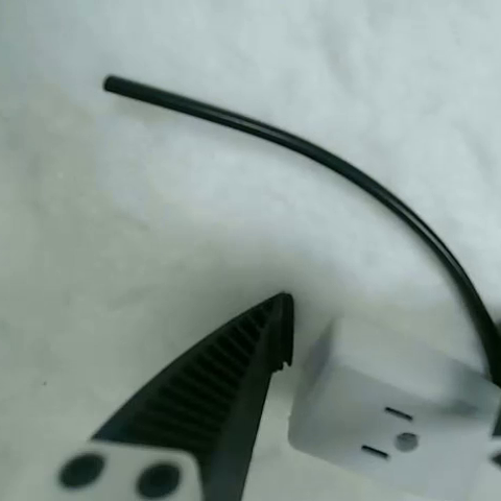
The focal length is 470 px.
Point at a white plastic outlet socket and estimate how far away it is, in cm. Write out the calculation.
Location: (388, 409)
Edges: (371, 477), (420, 340)
Span in the image = sqrt((420 - 371)^2 + (477 - 340)^2) = 145 px
Real span ≈ 3.5 cm
Distance from the camera = focal length * real span / span in the image = 470 * 3.5 / 145 = 11.3 cm
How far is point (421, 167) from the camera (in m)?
0.108
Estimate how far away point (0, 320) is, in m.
0.131
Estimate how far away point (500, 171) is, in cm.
10.7
